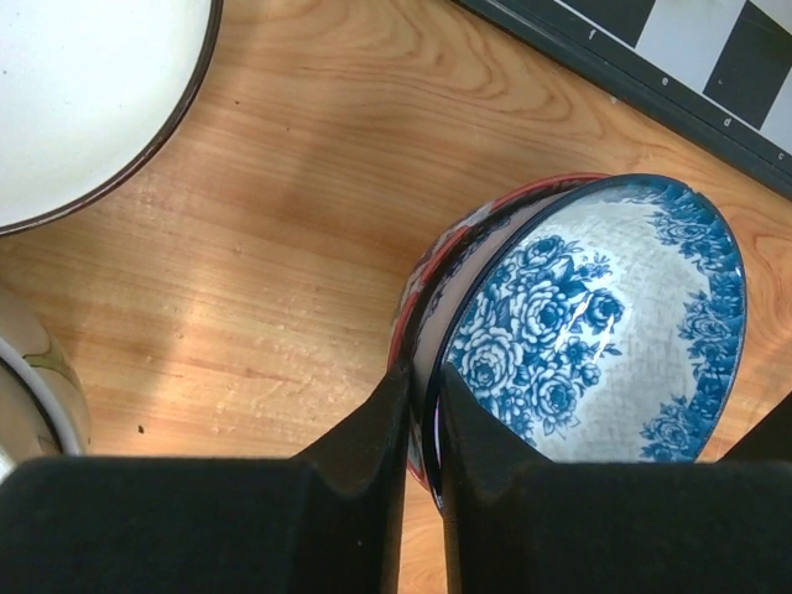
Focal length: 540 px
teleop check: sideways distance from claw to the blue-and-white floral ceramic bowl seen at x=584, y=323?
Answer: 5.5 centimetres to the right.
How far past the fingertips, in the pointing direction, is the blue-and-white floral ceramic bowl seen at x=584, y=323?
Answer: 3.1 centimetres ahead.
